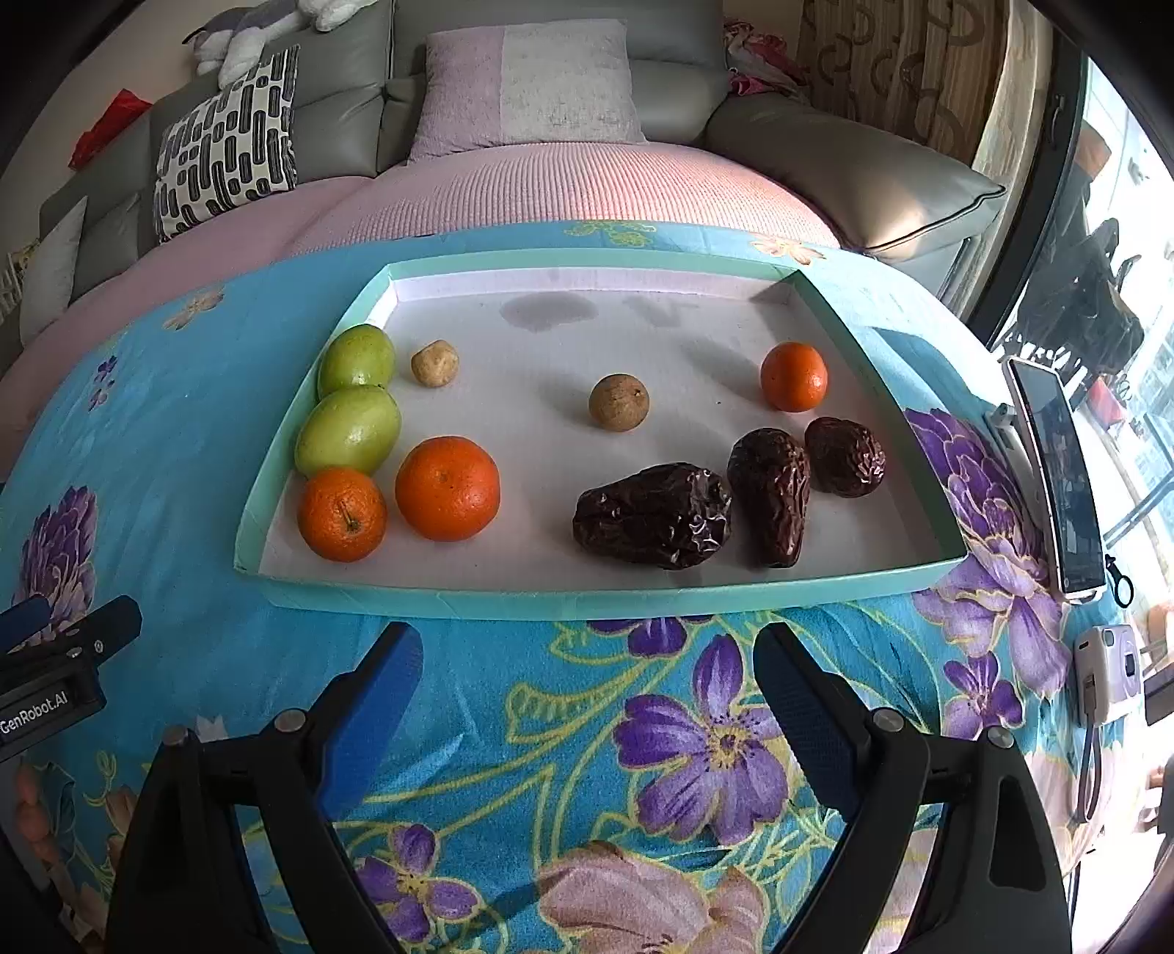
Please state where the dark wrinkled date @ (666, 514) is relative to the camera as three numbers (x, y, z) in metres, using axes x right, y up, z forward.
(0.027, -0.003, 0.145)

